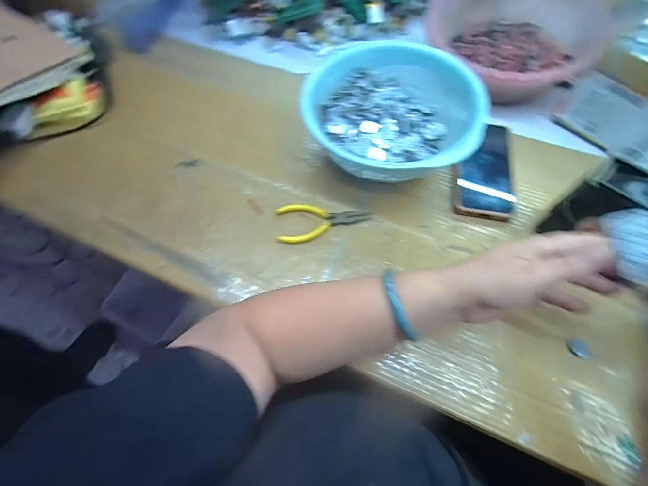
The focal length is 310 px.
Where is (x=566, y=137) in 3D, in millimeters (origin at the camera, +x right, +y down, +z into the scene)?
(380, -165, 492)

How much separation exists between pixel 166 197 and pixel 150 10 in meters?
0.360

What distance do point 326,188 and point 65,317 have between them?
1.263 meters

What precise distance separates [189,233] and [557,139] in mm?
576

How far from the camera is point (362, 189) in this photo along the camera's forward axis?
1.441 ft

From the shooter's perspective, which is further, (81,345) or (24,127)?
(81,345)

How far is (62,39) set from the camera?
0.576 meters

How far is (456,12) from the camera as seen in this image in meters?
0.591

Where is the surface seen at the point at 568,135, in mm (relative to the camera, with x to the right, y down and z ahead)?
(382, -168, 490)

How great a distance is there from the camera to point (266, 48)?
60.4 centimetres

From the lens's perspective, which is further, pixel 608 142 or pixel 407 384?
pixel 608 142

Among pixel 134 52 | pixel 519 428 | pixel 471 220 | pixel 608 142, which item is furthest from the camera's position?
pixel 134 52

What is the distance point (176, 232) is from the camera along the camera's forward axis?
42.0 centimetres

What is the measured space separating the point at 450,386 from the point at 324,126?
1.154ft

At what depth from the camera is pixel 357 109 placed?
434 mm

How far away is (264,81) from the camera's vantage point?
590 mm

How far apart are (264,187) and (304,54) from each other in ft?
1.010

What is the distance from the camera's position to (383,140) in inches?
16.62

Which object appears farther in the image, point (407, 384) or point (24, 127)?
point (24, 127)

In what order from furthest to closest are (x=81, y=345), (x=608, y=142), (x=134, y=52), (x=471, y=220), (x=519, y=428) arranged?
(x=81, y=345)
(x=134, y=52)
(x=608, y=142)
(x=471, y=220)
(x=519, y=428)

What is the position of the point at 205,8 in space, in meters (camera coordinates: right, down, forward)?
(-0.230, -0.457, 0.612)

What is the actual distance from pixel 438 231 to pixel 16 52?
72.8 cm

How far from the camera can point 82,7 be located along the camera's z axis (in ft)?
1.983
